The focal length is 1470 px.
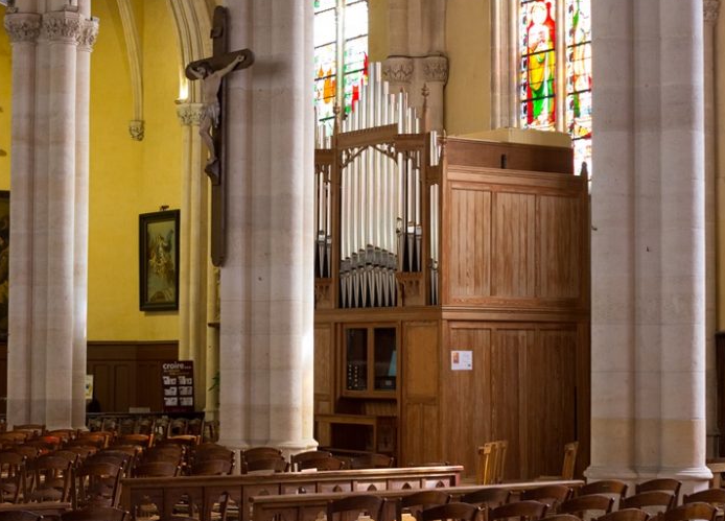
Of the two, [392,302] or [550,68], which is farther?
[550,68]

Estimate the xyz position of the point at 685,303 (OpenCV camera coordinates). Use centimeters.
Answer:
(274, 36, 1249)

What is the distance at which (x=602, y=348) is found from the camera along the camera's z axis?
12640 mm

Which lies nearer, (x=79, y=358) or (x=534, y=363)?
(x=534, y=363)

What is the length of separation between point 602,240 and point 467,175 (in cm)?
715

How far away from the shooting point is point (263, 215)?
16047 millimetres

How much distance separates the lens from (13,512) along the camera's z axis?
871 centimetres

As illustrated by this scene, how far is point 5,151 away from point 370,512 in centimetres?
2823

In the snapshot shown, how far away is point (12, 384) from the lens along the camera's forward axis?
24343 mm

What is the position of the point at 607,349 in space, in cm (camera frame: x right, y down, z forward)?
(210, 76, 1262)

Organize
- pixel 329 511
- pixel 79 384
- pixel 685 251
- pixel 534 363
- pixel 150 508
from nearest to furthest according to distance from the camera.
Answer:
pixel 329 511
pixel 685 251
pixel 150 508
pixel 534 363
pixel 79 384

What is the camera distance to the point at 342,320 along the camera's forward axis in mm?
20859

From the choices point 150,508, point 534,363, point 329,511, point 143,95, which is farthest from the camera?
point 143,95

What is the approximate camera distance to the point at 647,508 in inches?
477

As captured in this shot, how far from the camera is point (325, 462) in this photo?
14.3 metres

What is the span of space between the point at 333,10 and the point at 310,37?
16.2 m

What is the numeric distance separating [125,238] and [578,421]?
2022cm

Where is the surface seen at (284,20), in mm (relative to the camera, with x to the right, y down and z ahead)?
(-859, -2650, 16251)

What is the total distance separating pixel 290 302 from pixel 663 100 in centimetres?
504

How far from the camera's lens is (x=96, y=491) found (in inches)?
522

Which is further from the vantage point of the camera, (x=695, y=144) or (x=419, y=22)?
(x=419, y=22)

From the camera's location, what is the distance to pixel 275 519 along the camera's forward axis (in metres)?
12.5

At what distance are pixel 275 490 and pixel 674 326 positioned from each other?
3.66 metres
